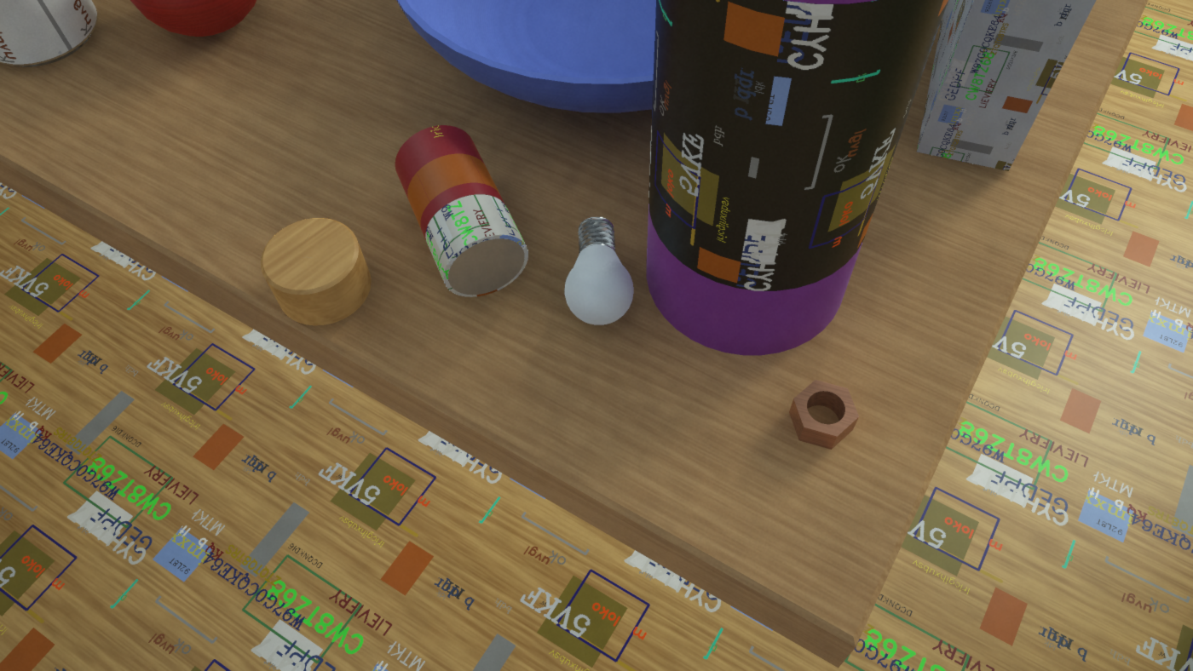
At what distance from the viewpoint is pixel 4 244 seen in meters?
1.187

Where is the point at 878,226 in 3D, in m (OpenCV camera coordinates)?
(0.112, -0.044, 0.362)

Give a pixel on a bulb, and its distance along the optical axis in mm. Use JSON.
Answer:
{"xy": [598, 276], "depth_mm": 321}

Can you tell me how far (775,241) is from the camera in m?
0.276

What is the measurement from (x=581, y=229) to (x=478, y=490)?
2.244 feet

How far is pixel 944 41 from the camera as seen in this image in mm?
388

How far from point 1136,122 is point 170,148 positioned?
4.236 feet

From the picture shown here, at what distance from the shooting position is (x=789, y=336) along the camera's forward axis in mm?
323

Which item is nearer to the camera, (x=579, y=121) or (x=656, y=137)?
(x=656, y=137)

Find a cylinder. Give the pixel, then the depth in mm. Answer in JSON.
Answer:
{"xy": [316, 271], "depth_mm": 328}

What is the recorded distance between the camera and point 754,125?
0.239 m

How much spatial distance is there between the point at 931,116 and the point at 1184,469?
823 millimetres

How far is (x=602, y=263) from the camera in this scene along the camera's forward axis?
0.324 m

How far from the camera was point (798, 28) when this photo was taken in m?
0.211

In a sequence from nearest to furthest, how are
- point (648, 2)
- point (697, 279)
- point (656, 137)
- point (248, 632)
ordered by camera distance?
point (656, 137) < point (697, 279) < point (648, 2) < point (248, 632)

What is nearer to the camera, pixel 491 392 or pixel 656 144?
pixel 656 144

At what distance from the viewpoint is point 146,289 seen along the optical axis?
1.142m

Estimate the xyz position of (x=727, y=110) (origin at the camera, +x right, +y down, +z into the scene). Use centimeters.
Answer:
(3.4, -5.9, 23.9)

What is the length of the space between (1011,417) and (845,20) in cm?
92.0
